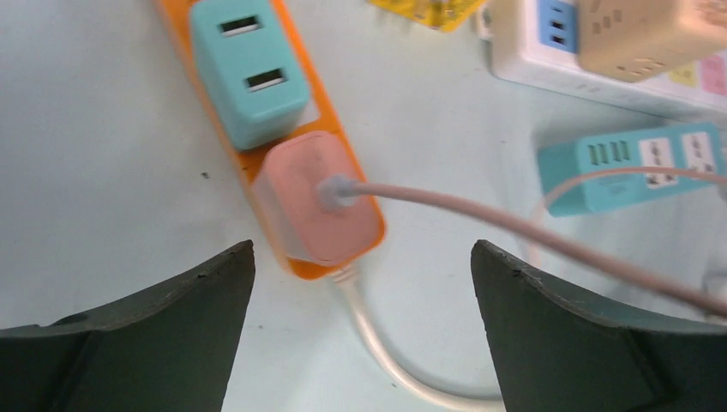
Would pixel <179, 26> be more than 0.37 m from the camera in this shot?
No
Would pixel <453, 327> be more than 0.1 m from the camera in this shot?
Yes
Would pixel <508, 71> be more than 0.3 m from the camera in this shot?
No
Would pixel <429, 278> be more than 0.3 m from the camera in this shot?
No
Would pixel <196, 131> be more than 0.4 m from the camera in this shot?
No
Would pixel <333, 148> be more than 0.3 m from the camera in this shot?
No
